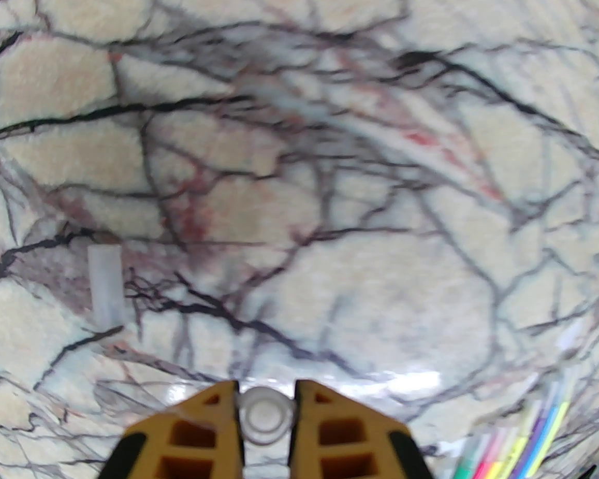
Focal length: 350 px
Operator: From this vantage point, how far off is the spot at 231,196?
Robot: About 141mm.
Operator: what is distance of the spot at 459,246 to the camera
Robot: About 159mm.
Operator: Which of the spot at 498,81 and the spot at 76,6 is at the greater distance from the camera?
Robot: The spot at 498,81.
